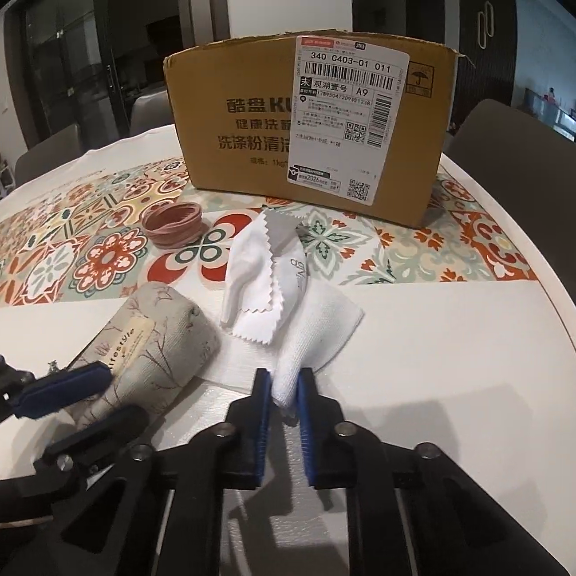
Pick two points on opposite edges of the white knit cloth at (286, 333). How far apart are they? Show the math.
True size: about 7.4 cm
Opposite edges: (239, 389), (329, 284)
Apparent size = sqrt((329 - 239)^2 + (389 - 284)^2) = 138 px
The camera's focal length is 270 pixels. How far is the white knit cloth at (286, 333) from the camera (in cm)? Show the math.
Distance = focal length * true size / apparent size = 270 * 7.4 / 138 = 14.5 cm
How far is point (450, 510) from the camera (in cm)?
4.2
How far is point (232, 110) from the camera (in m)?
0.17
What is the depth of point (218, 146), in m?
0.21
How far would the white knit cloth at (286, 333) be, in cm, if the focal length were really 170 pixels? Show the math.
Distance = focal length * true size / apparent size = 170 * 7.4 / 138 = 9.1 cm
